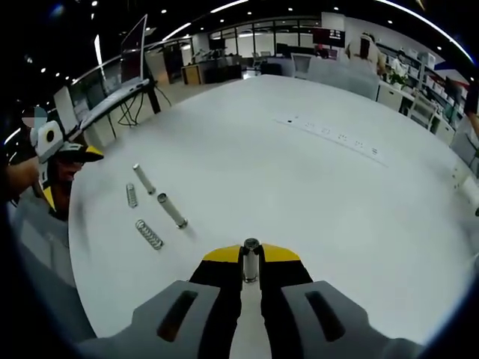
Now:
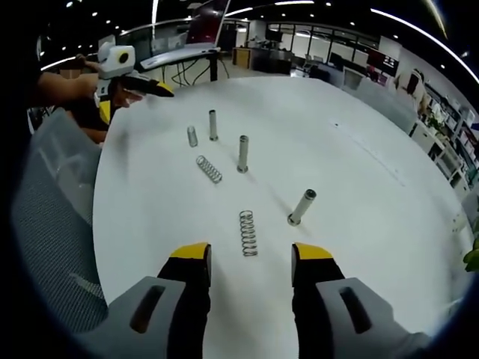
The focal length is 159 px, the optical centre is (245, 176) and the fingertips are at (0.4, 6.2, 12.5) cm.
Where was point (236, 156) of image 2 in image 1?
[174, 210]
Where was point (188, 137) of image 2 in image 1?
[128, 196]
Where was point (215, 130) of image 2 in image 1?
[150, 183]
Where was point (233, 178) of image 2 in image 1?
[175, 237]
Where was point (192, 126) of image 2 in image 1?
[130, 183]
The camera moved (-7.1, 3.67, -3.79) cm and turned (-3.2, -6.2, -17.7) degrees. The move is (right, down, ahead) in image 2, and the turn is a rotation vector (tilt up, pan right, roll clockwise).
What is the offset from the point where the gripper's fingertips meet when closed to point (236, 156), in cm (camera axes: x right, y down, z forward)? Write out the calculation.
Match in image 1: (174, 210)
Lens distortion: too large to triangulate
Estimated depth ≈ 25.7 cm
Right of the camera = (x - centre x) * depth / focal length = (236 - 245) * 25.7 / 159 = -1.5 cm
Down from the camera = (y - centre y) * depth / focal length = (156 - 176) * 25.7 / 159 = -3.2 cm
Offset = (right, down, depth) - fingertips = (-1.5, -3.2, 25.7) - (0.4, 6.2, 12.5) = (-1.9, -9.4, 13.2) cm
Would closing now pinch that exact spot? no
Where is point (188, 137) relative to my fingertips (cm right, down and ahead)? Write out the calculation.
Match in image 1: (128, 196)
Lens distortion: too large to triangulate
Estimated depth ≈ 27.5 cm
Right of the camera ≈ -10.5 cm
Down from the camera ≈ -7.3 cm
Offset = (right, down, depth) - fingertips = (-10.5, -7.3, 27.5) - (0.4, 6.2, 12.5) = (-10.9, -13.5, 15.0) cm
Would closing now pinch that exact spot? no
